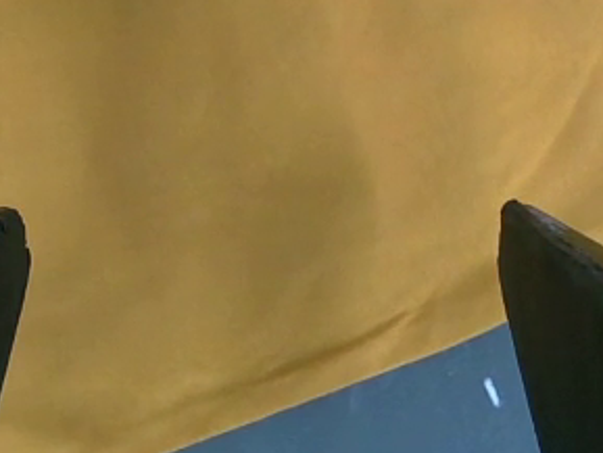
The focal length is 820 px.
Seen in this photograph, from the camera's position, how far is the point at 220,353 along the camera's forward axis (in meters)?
0.189

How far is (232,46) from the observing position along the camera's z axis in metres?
0.175

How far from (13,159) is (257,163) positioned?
0.053m

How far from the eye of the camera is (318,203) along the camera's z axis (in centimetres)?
18.7

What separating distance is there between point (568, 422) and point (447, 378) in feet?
0.273

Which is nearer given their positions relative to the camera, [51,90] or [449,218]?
[51,90]

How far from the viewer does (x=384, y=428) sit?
0.669ft

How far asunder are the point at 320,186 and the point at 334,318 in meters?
0.031

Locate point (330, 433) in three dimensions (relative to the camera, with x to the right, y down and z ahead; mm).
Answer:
(7, 48, 201)

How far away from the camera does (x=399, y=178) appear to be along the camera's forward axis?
18.9 centimetres

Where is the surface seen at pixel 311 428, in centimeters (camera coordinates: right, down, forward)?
(0.2, 4.7, 20.0)

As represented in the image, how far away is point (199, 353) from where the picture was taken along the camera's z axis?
188mm

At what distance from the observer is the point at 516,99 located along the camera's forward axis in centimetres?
19.1

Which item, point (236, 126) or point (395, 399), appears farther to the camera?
point (395, 399)

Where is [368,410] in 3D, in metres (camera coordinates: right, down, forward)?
(0.016, 0.043, 0.202)

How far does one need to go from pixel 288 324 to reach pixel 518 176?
0.064m

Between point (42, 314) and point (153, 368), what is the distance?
2.7cm

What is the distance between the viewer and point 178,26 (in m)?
0.172

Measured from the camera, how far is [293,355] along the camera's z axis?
0.193 m

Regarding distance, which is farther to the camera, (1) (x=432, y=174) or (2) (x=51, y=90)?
(1) (x=432, y=174)

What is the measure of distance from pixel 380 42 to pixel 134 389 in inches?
3.76
